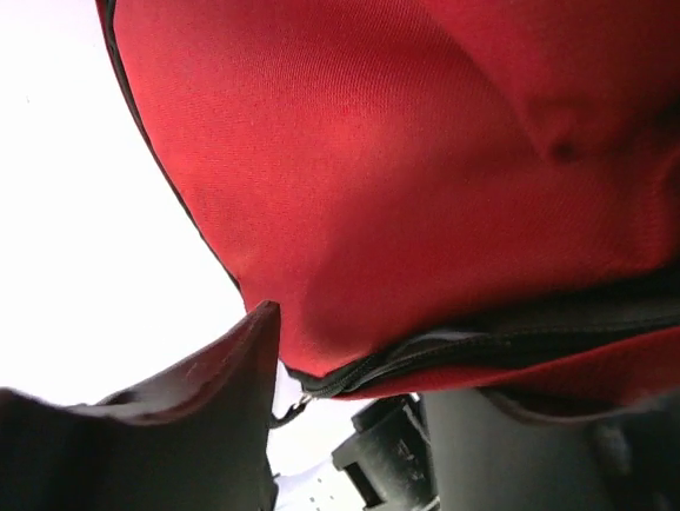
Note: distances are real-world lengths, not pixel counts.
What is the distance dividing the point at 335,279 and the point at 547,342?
2.70 inches

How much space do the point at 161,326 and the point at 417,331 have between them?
626mm

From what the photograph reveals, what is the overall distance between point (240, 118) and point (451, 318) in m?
0.100

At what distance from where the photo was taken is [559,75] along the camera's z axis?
89 millimetres

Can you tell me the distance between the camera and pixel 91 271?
2.149 ft

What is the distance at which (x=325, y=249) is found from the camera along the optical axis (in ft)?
0.485

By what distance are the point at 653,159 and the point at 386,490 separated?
0.353 m

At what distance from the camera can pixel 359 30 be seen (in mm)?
120

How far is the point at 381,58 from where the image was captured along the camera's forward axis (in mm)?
119

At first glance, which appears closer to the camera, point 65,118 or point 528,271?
point 528,271

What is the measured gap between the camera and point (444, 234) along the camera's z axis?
117 mm

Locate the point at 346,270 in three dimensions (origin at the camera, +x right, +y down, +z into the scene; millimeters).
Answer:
(2, 4, 142)

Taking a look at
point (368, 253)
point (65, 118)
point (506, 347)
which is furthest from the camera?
point (65, 118)

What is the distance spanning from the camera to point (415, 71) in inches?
4.49

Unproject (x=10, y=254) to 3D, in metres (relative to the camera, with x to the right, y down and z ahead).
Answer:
(-0.451, -0.001, 0.639)

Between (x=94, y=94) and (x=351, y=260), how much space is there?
0.600 metres

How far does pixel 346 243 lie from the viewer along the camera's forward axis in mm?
141

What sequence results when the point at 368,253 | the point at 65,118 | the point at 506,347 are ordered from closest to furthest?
the point at 506,347, the point at 368,253, the point at 65,118

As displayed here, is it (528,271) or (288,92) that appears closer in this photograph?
(528,271)

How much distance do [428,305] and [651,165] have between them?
59mm

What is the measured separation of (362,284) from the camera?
137mm

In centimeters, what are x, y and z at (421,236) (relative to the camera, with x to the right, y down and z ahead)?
(2.2, -0.5, 12.2)

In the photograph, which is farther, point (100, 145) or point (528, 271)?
point (100, 145)
